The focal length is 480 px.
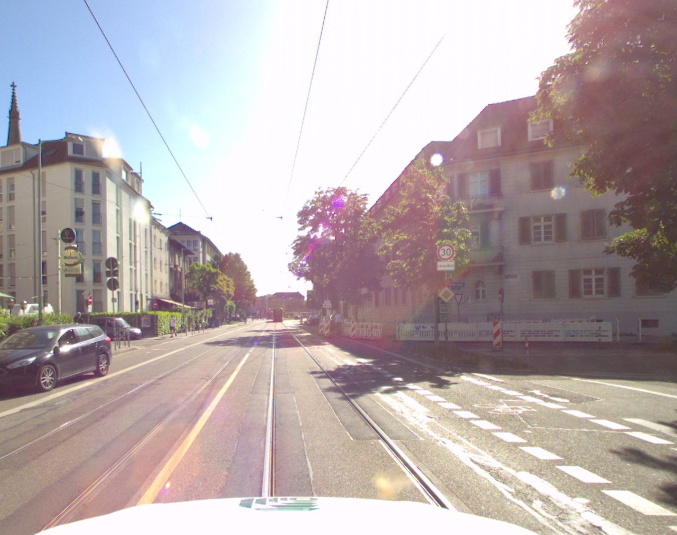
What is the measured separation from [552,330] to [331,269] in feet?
62.9

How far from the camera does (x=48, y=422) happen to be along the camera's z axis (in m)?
6.69

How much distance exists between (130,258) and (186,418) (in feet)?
154

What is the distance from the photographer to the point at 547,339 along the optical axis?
2738 centimetres

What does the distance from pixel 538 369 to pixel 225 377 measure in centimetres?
847

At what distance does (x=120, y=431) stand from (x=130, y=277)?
1876 inches

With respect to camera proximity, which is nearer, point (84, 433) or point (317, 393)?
point (84, 433)

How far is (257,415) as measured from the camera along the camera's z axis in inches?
284

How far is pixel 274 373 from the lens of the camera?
42.6 feet

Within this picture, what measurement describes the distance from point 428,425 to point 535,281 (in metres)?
26.7

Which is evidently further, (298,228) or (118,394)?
(298,228)

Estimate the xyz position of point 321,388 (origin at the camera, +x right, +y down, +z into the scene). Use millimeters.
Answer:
(-409, 2535, 10088)

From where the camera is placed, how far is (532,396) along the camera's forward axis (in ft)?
30.4

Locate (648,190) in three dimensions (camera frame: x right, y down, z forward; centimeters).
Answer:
(785, -187, 1399)

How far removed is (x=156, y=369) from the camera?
13773 millimetres

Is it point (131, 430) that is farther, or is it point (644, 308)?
point (644, 308)

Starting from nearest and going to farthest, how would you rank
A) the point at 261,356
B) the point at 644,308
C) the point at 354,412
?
the point at 354,412 < the point at 261,356 < the point at 644,308

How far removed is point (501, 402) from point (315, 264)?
33849 millimetres

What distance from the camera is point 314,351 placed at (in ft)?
65.2

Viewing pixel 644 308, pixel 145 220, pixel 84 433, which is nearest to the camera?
pixel 84 433

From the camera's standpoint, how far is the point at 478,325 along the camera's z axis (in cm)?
2734

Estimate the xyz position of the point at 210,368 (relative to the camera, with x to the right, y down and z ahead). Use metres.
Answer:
(-3.85, 2.97, 13.77)

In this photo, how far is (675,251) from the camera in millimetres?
15381
